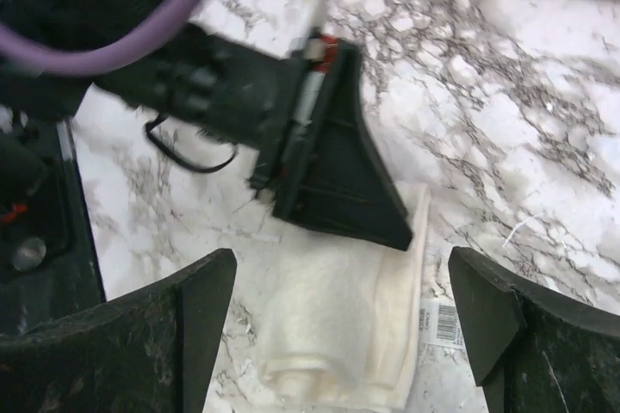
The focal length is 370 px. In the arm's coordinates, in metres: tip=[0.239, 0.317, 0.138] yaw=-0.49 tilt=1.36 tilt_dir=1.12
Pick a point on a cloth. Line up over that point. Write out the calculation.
Cloth: pixel (337, 337)
Spot straight below the gripper: (381, 315)
Gap right in the picture ≈ -0.018 m
Gap up in the picture ≈ -0.021 m
Picture right, in the arm's axes = (cos(yaw), sin(yaw)) = (cos(-0.49), sin(-0.49)) = (0.882, -0.471)
Picture up, in the arm's axes = (-sin(yaw), cos(yaw)) = (0.471, 0.882)
Move = gap right × picture right + gap up × picture up = -0.018 × (0.882, -0.471) + (-0.021) × (0.471, 0.882) = (-0.026, -0.010) m
Goal = tip + move = (0.239, 0.317) + (-0.026, -0.010) = (0.213, 0.307) m
Distance to move = √((-0.026)² + (-0.010)²) = 0.028 m
Lined up already (within 0.02 m)? 0.028 ≥ 0.02, so no
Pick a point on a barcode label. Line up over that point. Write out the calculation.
Barcode label: pixel (439, 329)
Spot straight below the gripper: (381, 315)
Gap right in the picture ≈ 0.039 m
Gap up in the picture ≈ -0.009 m
Picture right, in the arm's axes = (cos(yaw), sin(yaw)) = (cos(-0.49), sin(-0.49)) = (0.882, -0.471)
Picture up, in the arm's axes = (-sin(yaw), cos(yaw)) = (0.471, 0.882)
Move = gap right × picture right + gap up × picture up = 0.039 × (0.882, -0.471) + (-0.009) × (0.471, 0.882) = (0.030, -0.026) m
Goal = tip + move = (0.239, 0.317) + (0.030, -0.026) = (0.269, 0.291) m
Distance to move = √(0.030² + (-0.026)²) = 0.040 m
Lined up already (within 0.02 m)? 0.040 ≥ 0.02, so no
